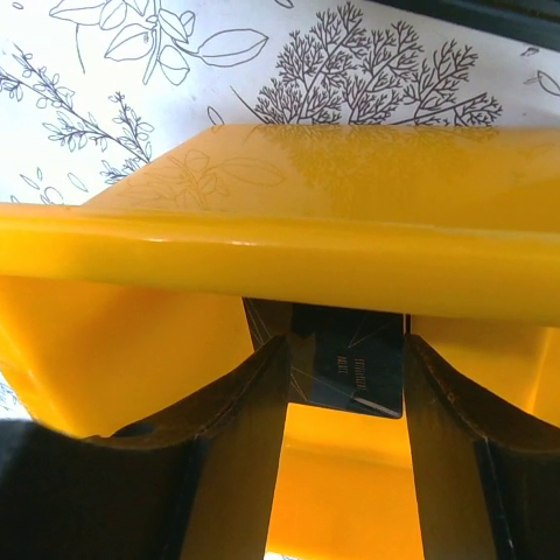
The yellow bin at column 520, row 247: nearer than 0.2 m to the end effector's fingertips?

yes

